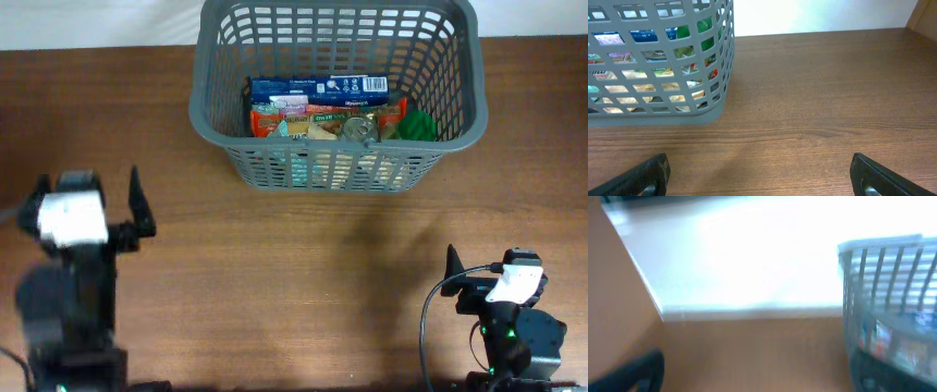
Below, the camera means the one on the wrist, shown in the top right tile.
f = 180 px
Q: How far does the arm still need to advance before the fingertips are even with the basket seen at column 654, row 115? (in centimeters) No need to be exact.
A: 18 cm
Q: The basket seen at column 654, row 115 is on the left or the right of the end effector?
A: left
